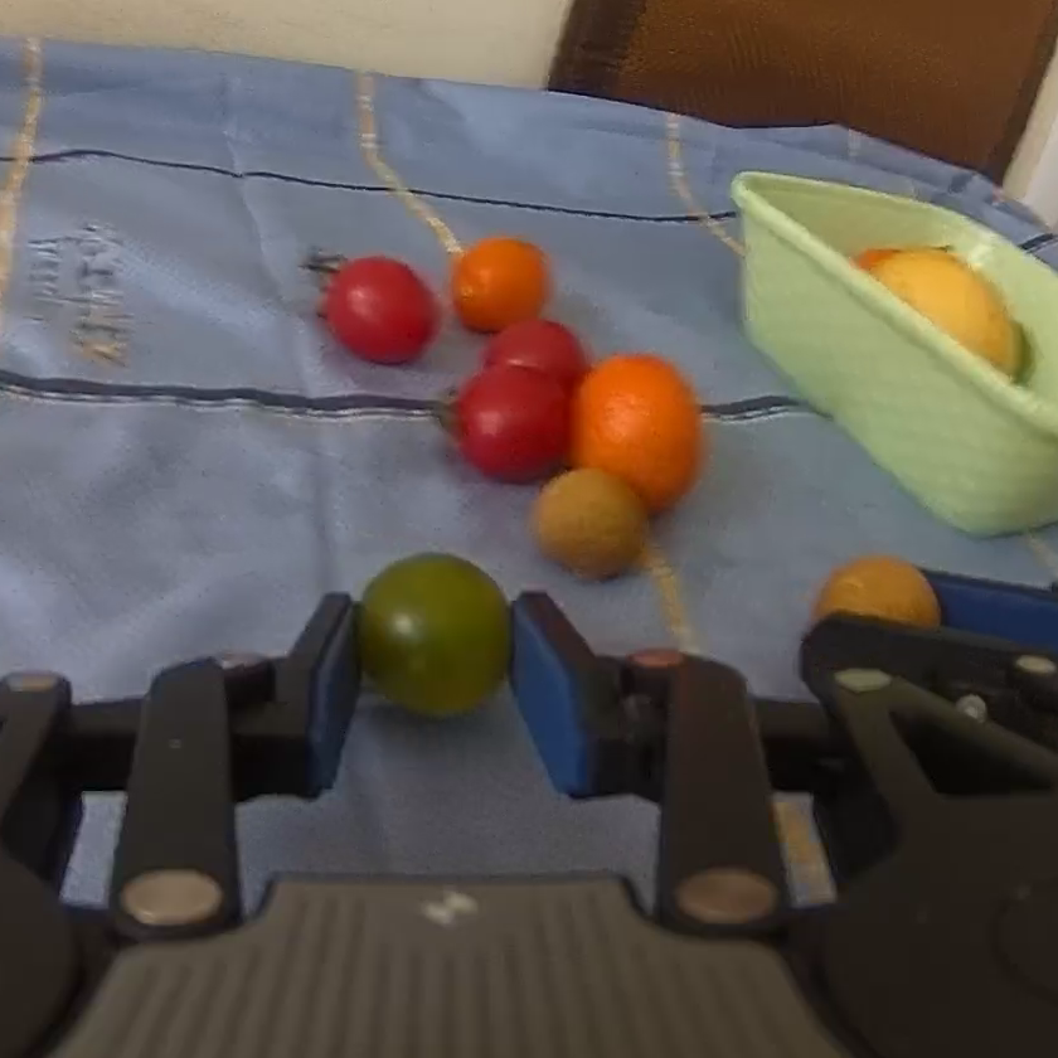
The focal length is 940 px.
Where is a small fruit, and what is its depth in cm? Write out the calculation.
Position in the image: (590, 524)
Edges: (542, 491), (638, 553)
Size in the image = √((638 - 542)² + (553 - 491)²) = 114 px
Physical size ≈ 2.6 cm
Depth = focal length × physical size / size in the image = 940 × 2.6 / 114 = 21.4 cm
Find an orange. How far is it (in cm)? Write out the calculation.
Position in the image: (639, 427)
Edges: (577, 388), (701, 462)
Size in the image = √((701 - 577)² + (462 - 388)²) = 144 px
Physical size ≈ 3.4 cm
Depth = focal length × physical size / size in the image = 940 × 3.4 / 144 = 22.2 cm
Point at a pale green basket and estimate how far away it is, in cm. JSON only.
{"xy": [995, 456], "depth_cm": 23.9}
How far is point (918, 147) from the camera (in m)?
0.563
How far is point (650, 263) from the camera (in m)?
0.379
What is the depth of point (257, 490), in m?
0.204
